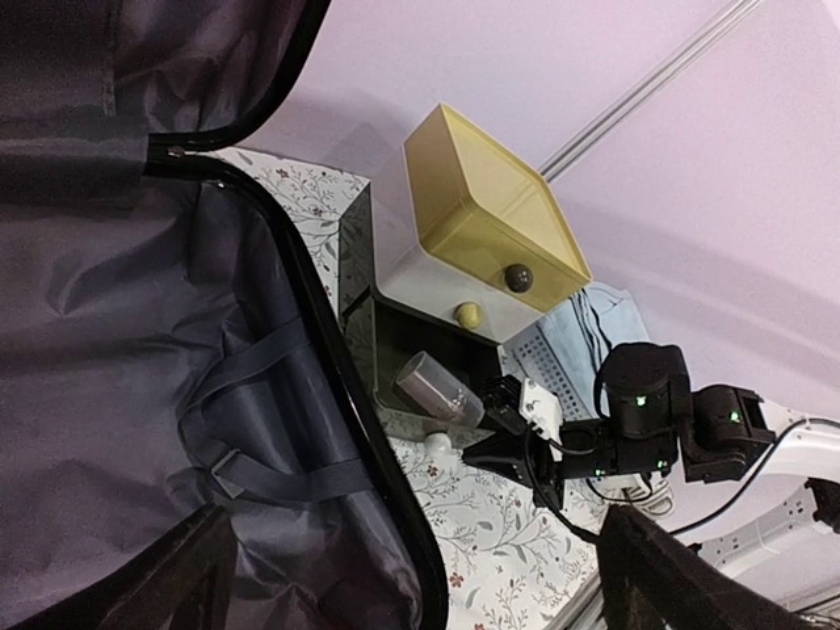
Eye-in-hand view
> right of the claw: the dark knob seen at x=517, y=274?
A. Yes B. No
A.
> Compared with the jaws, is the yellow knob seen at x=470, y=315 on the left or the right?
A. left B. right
B.
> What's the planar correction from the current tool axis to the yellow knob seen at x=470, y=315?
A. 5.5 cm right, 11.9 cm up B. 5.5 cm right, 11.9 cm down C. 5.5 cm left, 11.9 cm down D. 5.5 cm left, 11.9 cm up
B.
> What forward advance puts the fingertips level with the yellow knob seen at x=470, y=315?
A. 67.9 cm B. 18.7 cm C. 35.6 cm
C.
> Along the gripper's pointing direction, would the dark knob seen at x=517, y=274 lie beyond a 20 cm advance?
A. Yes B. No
A.
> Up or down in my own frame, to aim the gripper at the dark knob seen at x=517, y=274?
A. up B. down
B.
